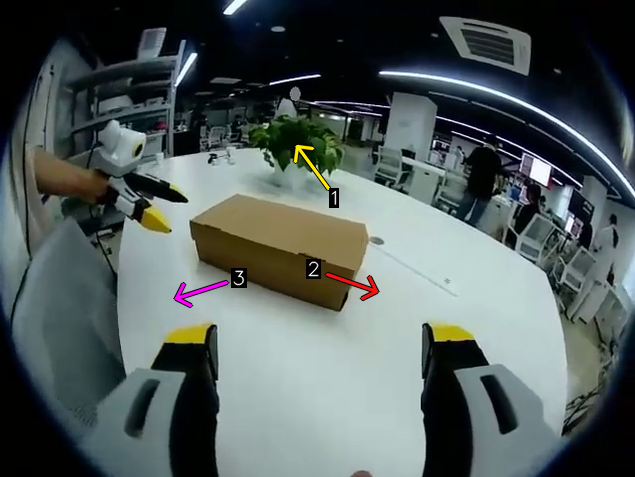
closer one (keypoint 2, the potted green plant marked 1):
keypoint 2
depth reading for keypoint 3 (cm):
27.6
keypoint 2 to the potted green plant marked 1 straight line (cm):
56.2
